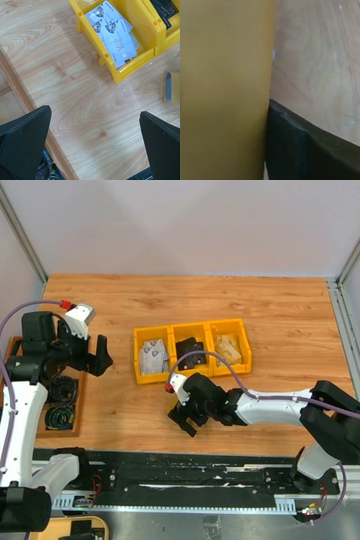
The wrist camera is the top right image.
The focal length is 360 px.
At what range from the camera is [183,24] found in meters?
0.106

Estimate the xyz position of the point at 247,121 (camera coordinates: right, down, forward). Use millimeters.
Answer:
(-8, 11, 124)

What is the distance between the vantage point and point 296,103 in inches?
6.34

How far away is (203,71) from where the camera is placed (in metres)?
0.113

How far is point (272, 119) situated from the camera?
0.134 metres

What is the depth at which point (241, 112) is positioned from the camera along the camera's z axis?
12.2 cm

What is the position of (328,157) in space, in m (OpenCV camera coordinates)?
(0.013, 0.016, 0.093)

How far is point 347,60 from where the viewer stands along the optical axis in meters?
0.161

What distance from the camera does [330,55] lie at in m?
0.158

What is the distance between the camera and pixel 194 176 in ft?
0.402

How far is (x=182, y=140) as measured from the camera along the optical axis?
4.63 inches

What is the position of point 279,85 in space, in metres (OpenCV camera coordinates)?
(0.003, -0.002, 0.157)
